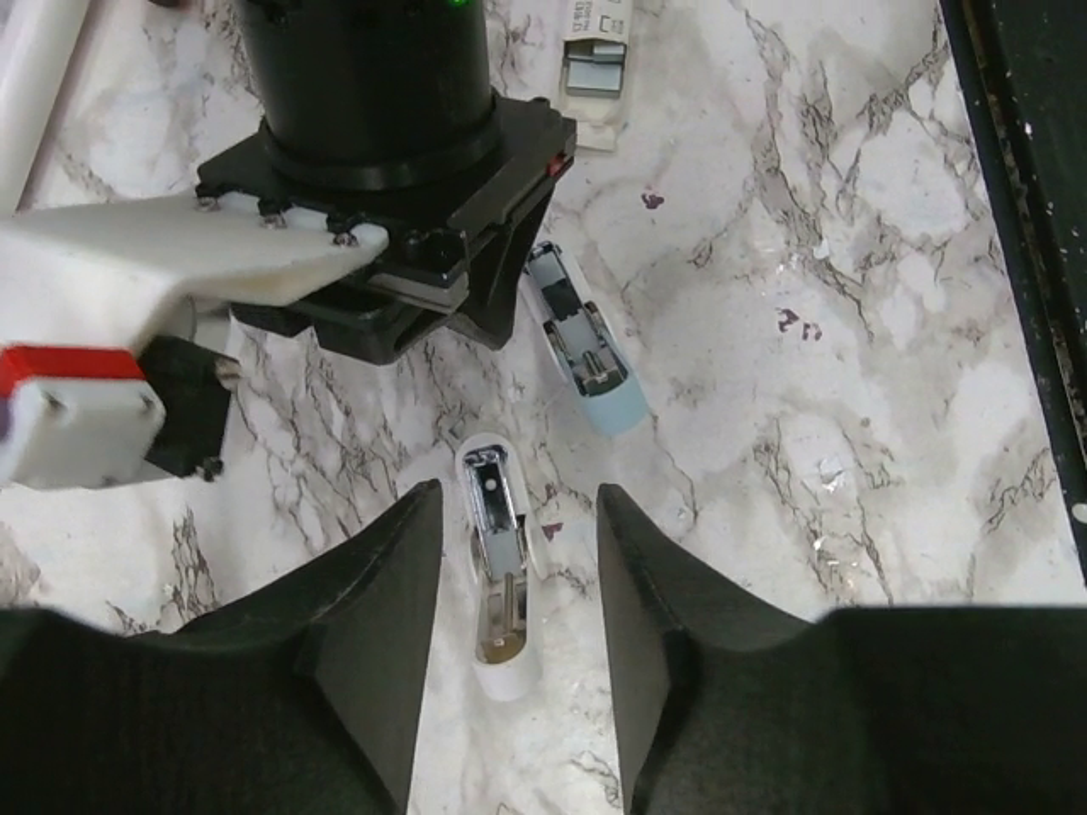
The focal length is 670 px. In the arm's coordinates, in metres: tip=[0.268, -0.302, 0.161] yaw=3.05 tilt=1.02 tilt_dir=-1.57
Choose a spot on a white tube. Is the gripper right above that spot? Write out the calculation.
White tube: pixel (39, 38)
Spot straight below the gripper: (580, 503)
Offset right in the image ≈ -0.256 m
Offset up in the image ≈ 0.222 m
Image right, in the arm's axes = (cos(yaw), sin(yaw)) = (cos(3.05), sin(3.05)) = (-0.996, 0.091)
Image up, in the arm's axes = (-sin(yaw), cos(yaw)) = (-0.091, -0.996)
Move = offset right × image right + offset up × image up = -0.256 × (-0.996, 0.091) + 0.222 × (-0.091, -0.996) = (0.235, -0.244) m
Target = tip + move = (0.268, -0.302) + (0.235, -0.244) = (0.503, -0.546) m
Length of the move = √(0.235² + (-0.244)²) = 0.339 m
Lined up (within 0.02 m)? 0.339 ≥ 0.02, so no
